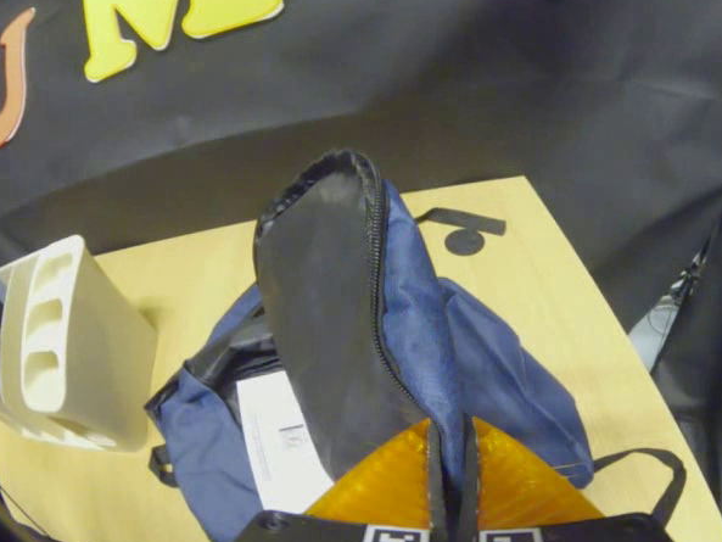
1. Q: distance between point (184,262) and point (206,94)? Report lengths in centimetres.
about 31.6 cm
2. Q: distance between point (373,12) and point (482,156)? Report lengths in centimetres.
about 30.7 cm
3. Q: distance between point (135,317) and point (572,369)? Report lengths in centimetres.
about 56.5 cm
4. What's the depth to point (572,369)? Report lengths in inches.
about 14.3 in
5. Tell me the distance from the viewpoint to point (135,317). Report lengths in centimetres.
about 50.6 cm
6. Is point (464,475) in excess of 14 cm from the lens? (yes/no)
no
